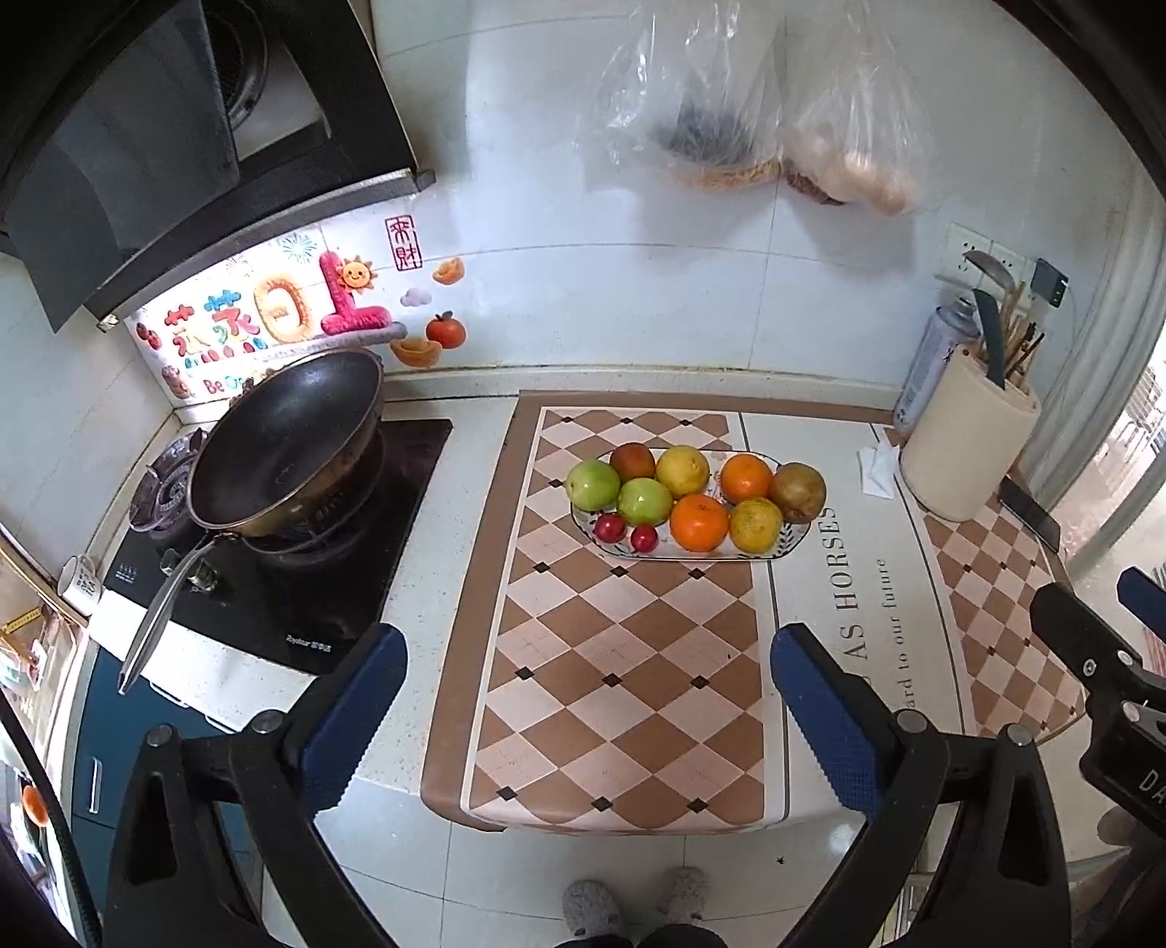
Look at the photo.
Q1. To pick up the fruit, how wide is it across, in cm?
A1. About 6.3 cm

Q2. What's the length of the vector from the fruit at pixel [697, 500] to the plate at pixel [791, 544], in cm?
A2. About 11.9 cm

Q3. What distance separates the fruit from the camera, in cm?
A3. About 45.8 cm

